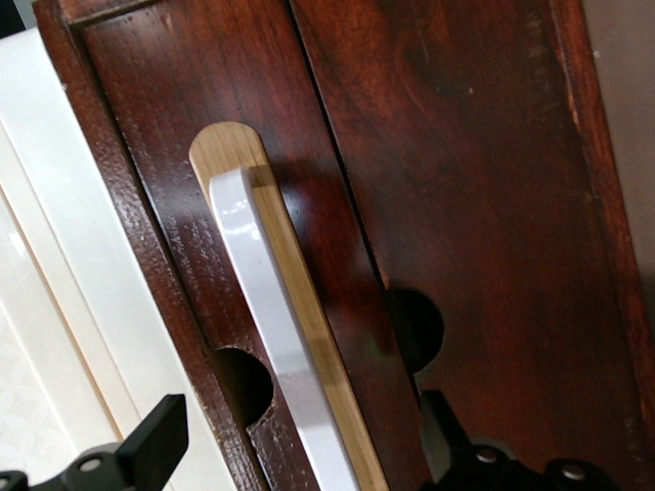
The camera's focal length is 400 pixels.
Can you tell me whether the white handle at (271, 308) or the surface at (637, 313) is closer to the camera?
the white handle at (271, 308)
How far apart, point to point, are the surface at (404, 444) and the white handle at (271, 308)?
~102 millimetres
Which one is more distant from the lens: the surface at (367, 86) or the surface at (404, 444)?
My answer is the surface at (404, 444).
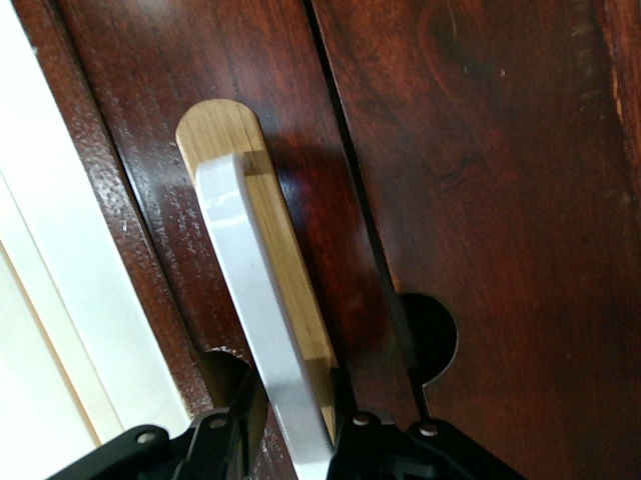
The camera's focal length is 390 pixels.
Can you tell me whether the handle at (255, 280) or the surface at (228, 461) is closer to the camera?
the surface at (228, 461)
How far apart, point to point, are the handle at (255, 280) and the surface at (425, 379)?
~90 millimetres
Which one is more distant from the lens: the surface at (271, 55) or the surface at (425, 379)?
My answer is the surface at (425, 379).
